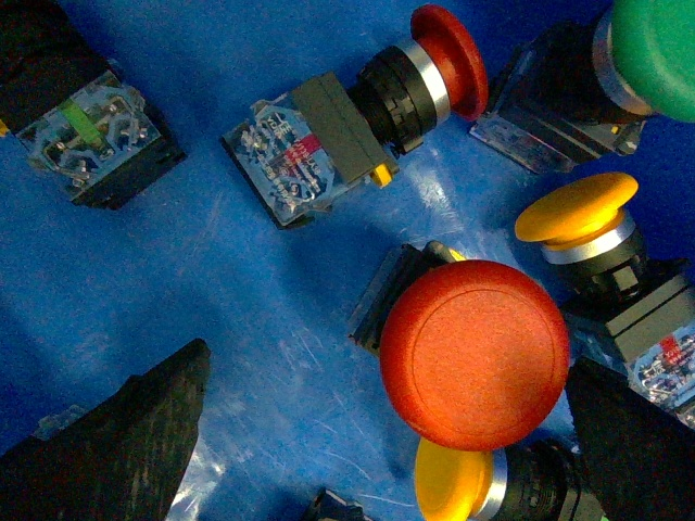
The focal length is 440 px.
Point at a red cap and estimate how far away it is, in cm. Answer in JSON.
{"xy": [474, 355], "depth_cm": 8.0}
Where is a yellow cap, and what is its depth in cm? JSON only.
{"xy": [452, 478], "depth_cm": 13.1}
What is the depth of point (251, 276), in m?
0.148
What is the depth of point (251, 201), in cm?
14.8
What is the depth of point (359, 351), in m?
0.152
